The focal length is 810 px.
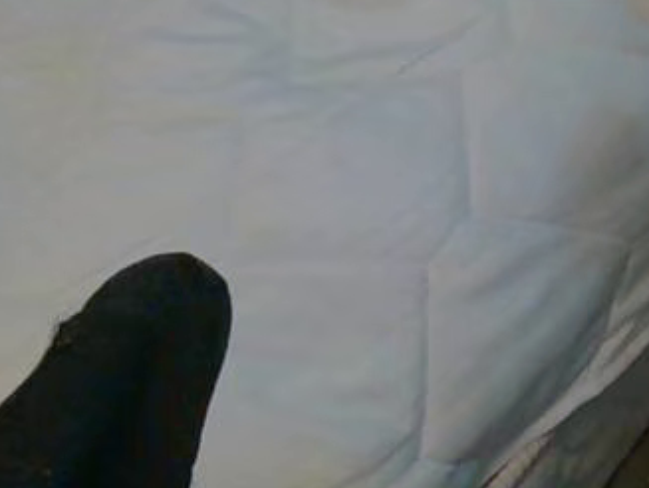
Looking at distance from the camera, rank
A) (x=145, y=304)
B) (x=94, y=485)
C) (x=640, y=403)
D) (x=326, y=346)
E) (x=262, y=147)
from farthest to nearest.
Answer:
(x=640, y=403) > (x=262, y=147) > (x=326, y=346) > (x=145, y=304) > (x=94, y=485)

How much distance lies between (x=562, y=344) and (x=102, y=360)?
33.9 centimetres

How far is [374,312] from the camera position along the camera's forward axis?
36.6 cm

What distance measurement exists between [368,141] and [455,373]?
12.6cm

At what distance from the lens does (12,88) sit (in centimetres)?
48.7

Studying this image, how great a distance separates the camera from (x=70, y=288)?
39.6 cm

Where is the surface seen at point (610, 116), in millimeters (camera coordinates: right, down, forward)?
(148, -66, 409)

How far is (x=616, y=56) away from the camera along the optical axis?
0.425 m

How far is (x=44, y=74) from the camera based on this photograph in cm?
48.8

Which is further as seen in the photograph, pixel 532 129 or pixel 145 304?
pixel 532 129

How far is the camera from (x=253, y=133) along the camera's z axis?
42.7cm

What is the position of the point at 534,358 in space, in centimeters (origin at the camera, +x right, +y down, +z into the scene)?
(9.9, 5.4, 37.5)

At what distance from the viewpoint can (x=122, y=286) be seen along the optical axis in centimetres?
9.2

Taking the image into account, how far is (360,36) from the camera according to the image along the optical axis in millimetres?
452

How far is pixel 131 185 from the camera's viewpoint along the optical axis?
0.424m

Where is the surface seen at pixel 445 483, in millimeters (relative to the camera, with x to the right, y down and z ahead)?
(54, 107, 358)

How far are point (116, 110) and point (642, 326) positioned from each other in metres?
0.311

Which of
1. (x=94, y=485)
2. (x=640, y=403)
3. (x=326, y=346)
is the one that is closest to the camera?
(x=94, y=485)

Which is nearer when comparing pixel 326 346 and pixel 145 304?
pixel 145 304

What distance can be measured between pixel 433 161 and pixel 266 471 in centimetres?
16.7

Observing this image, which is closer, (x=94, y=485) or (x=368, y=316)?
(x=94, y=485)

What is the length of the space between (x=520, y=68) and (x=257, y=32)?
15.3cm

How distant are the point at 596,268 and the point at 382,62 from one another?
0.158m
